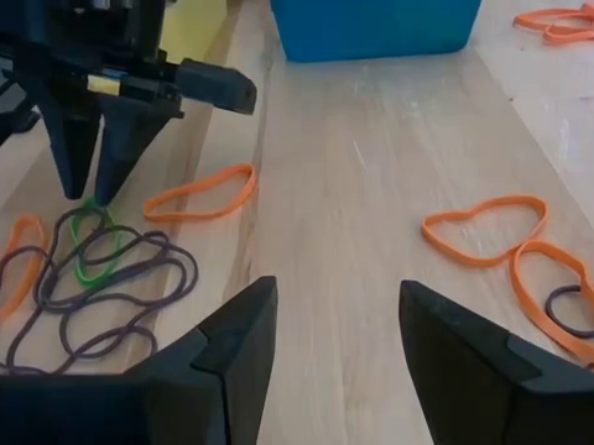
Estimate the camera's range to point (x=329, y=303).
0.202m
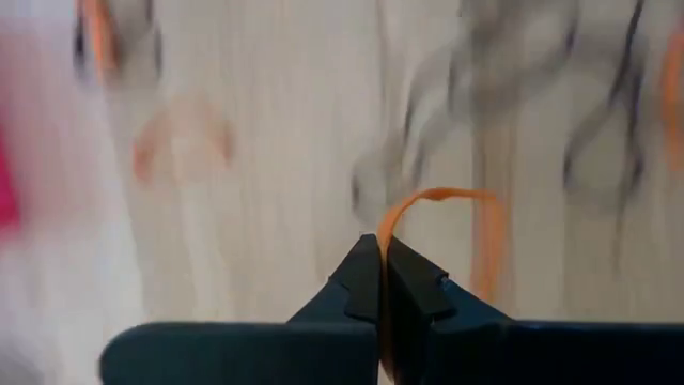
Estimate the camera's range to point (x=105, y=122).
0.239m
